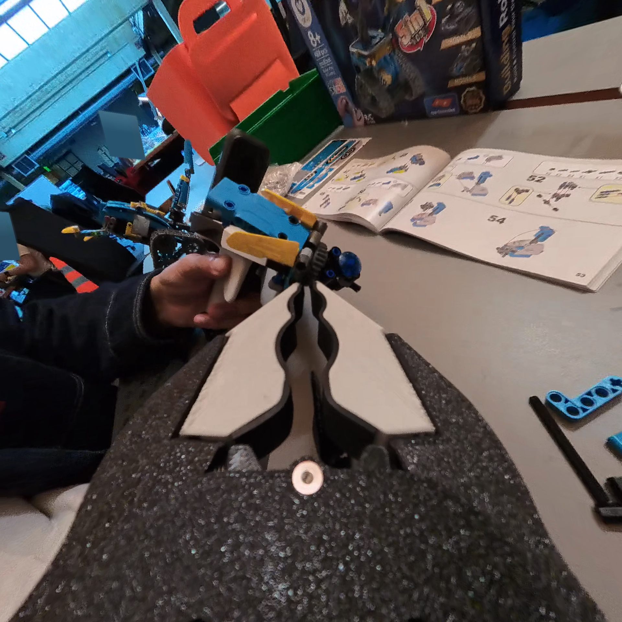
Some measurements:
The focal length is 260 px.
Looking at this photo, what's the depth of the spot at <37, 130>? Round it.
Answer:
175 inches
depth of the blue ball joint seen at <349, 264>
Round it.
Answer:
6 inches
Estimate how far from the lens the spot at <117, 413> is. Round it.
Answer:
12 inches
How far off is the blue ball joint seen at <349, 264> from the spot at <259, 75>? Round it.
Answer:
30 inches
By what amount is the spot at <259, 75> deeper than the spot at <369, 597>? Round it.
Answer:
24 inches
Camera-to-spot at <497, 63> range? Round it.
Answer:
12 inches
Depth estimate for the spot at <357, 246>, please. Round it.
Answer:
12 inches
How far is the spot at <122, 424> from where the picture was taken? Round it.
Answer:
11 inches
